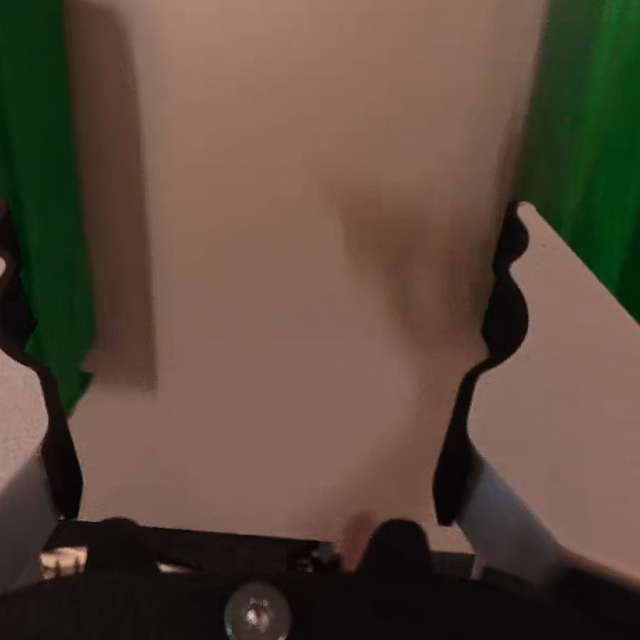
What's the 3D distance the spot at x=502, y=556 to the spot at x=246, y=487? Answer: 46.9 centimetres
What's the 3D distance the spot at x=436, y=337 to the spot at x=396, y=191? Answer: 12.1 centimetres
What's the 3D distance the spot at x=407, y=81 to the spot at x=233, y=273? Answer: 18.4 centimetres
I want to know how far the spot at x=246, y=487 is from the camera. Answer: 52.0 centimetres
